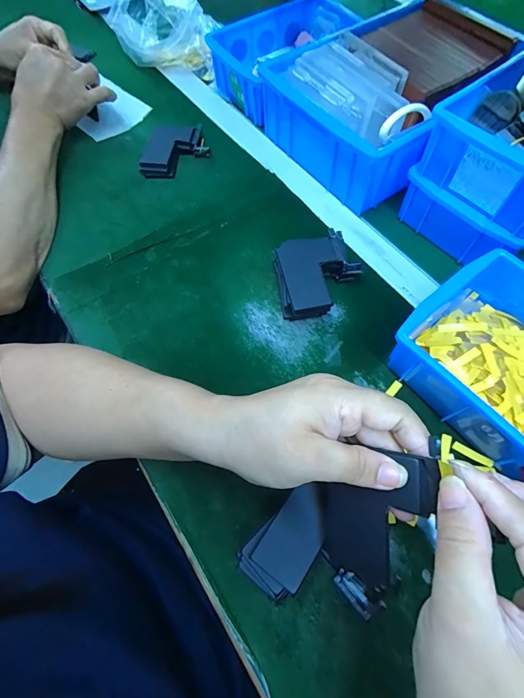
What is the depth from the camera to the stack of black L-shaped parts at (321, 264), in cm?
33.8
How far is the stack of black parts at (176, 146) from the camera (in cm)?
43.0
